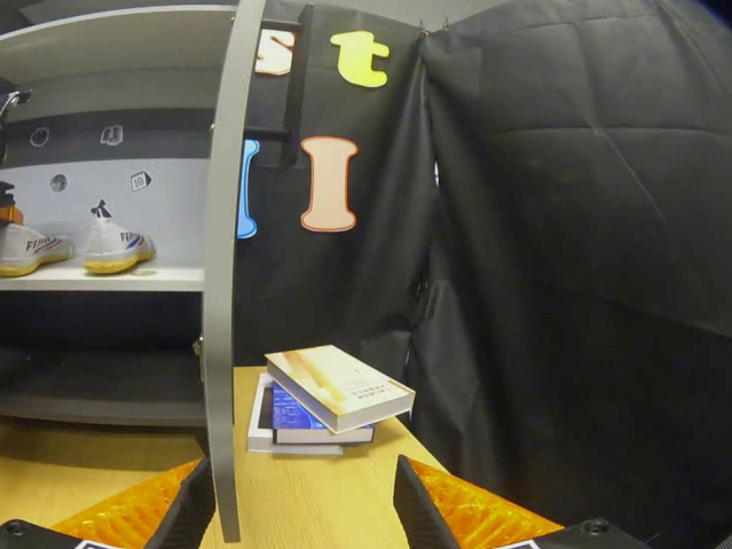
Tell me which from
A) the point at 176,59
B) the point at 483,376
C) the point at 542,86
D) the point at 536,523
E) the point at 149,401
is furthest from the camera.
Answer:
the point at 483,376

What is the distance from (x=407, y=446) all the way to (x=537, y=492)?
39.0 centimetres

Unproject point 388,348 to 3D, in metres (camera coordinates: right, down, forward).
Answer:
(0.076, 0.265, 1.133)

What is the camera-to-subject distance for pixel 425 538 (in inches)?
3.48

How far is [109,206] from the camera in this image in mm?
570

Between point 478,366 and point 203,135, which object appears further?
point 478,366

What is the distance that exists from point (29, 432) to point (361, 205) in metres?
1.074

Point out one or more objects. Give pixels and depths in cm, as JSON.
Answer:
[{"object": "held shoe", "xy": [30, 249], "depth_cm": 31.4}, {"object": "wooden table", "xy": [305, 533], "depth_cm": 41.8}]

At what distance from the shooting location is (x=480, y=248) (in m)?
0.947

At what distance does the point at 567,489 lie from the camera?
0.597 metres

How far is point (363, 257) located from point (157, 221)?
2.074 feet

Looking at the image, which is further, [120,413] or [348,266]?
[348,266]

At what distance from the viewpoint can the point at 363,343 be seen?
112.9 cm

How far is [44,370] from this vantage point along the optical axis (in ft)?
1.411

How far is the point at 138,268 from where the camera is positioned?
1.471 ft

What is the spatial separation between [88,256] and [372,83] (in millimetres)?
1034

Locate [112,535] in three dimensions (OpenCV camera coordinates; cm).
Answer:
(-6.9, 8.3, 5.8)

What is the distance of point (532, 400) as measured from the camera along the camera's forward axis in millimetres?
755
